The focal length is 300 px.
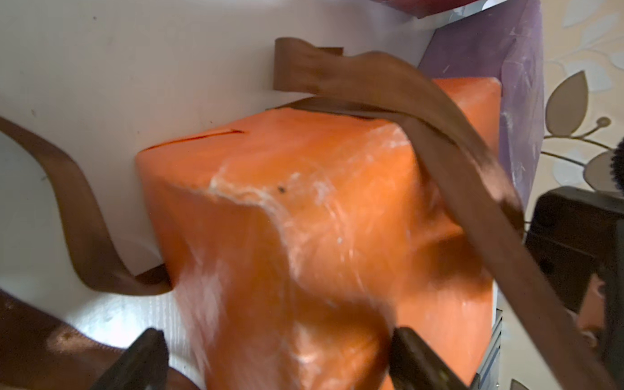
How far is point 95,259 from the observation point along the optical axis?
0.324ft

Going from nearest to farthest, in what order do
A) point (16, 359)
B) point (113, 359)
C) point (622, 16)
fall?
point (16, 359) → point (113, 359) → point (622, 16)

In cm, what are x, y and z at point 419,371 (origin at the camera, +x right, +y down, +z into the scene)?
(2.6, 4.1, 8.2)

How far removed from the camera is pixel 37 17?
78mm

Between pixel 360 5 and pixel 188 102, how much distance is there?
0.146 meters

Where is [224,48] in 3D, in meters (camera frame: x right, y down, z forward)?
(-0.039, -0.060, 0.126)

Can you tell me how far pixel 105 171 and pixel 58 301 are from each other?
0.138 ft

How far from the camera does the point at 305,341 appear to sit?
80 millimetres

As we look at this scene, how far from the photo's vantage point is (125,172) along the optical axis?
4.05 inches

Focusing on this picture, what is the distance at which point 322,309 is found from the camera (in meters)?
0.083

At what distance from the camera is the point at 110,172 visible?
99mm

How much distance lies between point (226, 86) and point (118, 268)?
8.1 centimetres

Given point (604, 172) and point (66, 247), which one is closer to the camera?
point (66, 247)

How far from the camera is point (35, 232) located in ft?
0.281

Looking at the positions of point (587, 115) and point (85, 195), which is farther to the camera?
point (587, 115)

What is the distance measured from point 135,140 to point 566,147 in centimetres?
74.8

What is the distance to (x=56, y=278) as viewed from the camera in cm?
9.1
